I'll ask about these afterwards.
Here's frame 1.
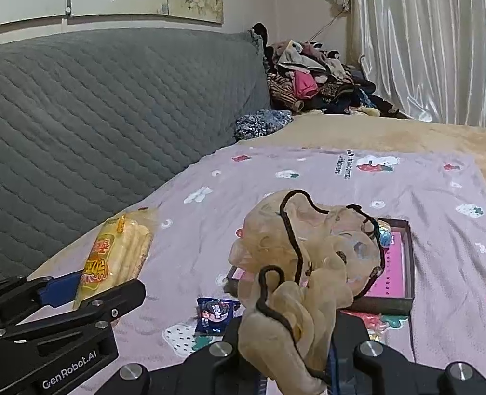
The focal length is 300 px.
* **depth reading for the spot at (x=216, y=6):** 1677 mm
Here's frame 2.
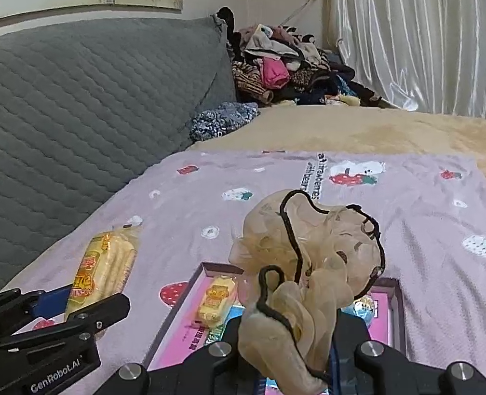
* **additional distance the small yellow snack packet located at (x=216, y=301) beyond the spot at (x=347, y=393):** 339 mm
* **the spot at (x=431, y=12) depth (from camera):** 1689 mm
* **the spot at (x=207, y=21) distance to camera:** 1573 mm
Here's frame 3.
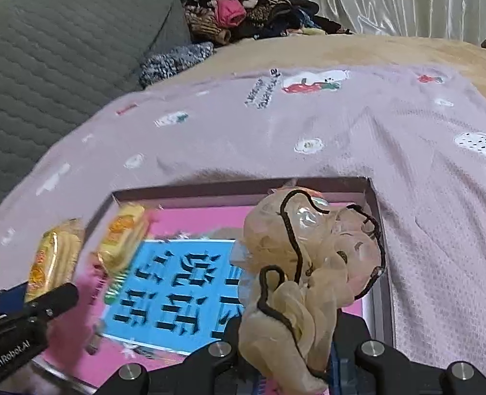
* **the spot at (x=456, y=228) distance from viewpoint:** 215 mm
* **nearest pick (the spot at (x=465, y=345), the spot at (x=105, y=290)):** The spot at (x=465, y=345)
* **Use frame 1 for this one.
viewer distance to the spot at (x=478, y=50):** 1782 mm
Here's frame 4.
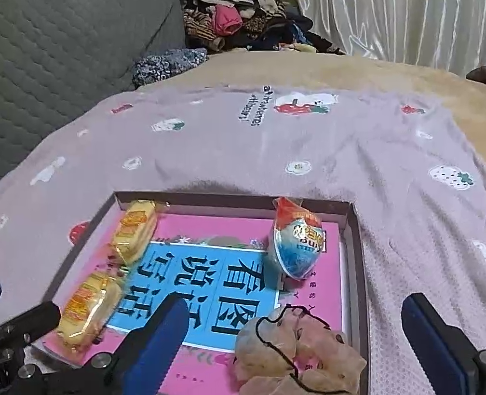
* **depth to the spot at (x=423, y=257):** 264 mm
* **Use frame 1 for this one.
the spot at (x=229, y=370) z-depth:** 76 mm
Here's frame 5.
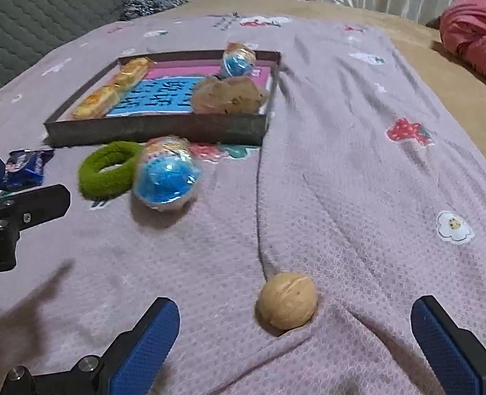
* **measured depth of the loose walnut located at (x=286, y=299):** 155 mm
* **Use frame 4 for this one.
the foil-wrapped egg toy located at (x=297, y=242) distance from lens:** 252 mm
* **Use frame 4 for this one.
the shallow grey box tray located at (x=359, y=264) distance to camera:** 248 mm
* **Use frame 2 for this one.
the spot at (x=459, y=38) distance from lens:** 1699 mm
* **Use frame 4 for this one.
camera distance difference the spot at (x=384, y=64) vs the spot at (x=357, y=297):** 884 mm
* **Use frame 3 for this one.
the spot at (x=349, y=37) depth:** 1096 mm
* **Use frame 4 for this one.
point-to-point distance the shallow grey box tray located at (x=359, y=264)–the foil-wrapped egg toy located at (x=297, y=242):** 62 mm
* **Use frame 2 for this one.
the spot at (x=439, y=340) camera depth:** 280 mm
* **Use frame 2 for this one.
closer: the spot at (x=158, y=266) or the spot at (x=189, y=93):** The spot at (x=158, y=266)
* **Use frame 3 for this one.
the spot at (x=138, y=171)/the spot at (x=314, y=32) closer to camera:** The spot at (x=138, y=171)
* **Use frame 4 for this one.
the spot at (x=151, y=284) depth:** 285 mm
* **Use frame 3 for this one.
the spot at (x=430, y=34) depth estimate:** 1773 mm
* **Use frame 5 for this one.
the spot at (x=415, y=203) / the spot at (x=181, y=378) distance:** 221 mm
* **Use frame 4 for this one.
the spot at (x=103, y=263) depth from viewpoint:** 315 mm
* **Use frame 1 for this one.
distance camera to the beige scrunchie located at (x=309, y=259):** 94 mm
